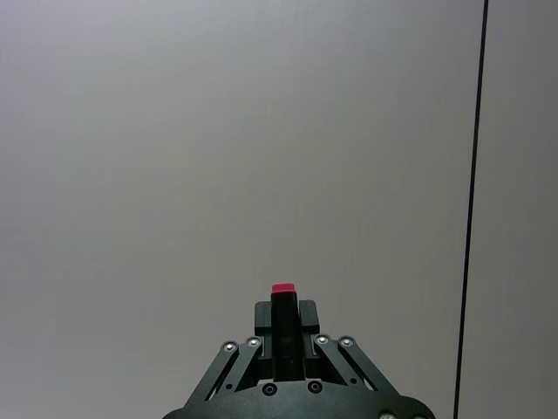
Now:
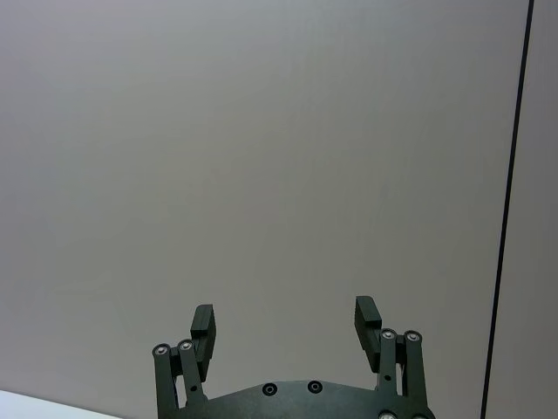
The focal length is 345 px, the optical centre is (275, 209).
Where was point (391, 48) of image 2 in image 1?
[356, 85]
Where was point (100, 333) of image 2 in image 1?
[101, 361]
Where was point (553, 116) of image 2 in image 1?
[505, 145]
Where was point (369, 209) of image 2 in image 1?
[344, 235]
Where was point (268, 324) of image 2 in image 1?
hidden
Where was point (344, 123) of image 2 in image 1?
[318, 156]
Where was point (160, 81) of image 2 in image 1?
[142, 121]
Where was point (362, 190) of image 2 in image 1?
[337, 218]
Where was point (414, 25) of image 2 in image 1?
[377, 63]
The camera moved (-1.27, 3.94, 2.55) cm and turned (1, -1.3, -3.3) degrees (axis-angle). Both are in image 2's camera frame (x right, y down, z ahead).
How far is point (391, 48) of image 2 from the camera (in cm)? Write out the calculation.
Match in image 1: (356, 85)
Lens distortion: small
With the camera's turn undone = (356, 85) rotated by (-1, 1.3, 3.3) degrees = (371, 96)
Shift in y = 96 - 48 = 48 px
Pixels from centre = 96 - 209 = -113 px
Depth = (focal length · move down - pixels from centre · move ahead) / shift = (345 · 3.94 - (-113) · 2.55) / 48 = (1359.3 - (-288.15)) / 48 = 1647.45 / 48 = 34.3 cm
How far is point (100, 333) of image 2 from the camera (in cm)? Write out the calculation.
Match in image 1: (101, 361)
Lens distortion: small
With the camera's turn undone = (101, 361) rotated by (-1, 1.3, 3.3) degrees = (101, 356)
Shift in y = 356 - 333 = 23 px
Pixels from centre = 356 - 209 = 147 px
Depth = (focal length · move down - pixels from centre · move ahead) / shift = (345 · 3.94 - 147 · 2.55) / 23 = (1359.3 - 374.85) / 23 = 984.45 / 23 = 42.8 cm
